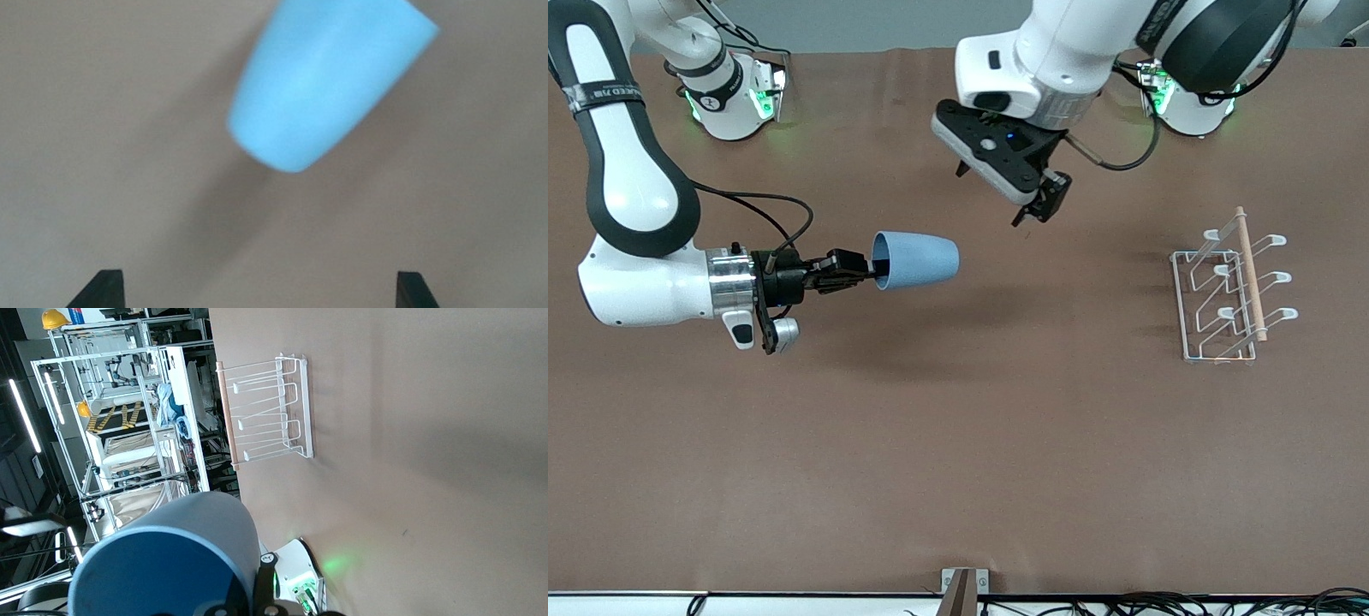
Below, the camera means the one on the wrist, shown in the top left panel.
**Is the cup @ (327,78) found on the right side of the jaws from the camera's view? Reply YES or NO.**
YES

**In the wrist camera's image, what's the vertical gap between the cup @ (327,78) and the gripper's pointing direction? No need to be exact. Reply in plain English.**
According to the wrist camera, the cup @ (327,78) sits relative to the claw's center line at 8cm up.

**how far do the fingers have to go forward to get to the cup @ (327,78)
No need to be exact. Reply in plain English.**
For the fingertips to be even with the cup @ (327,78), the arm must advance 16cm.

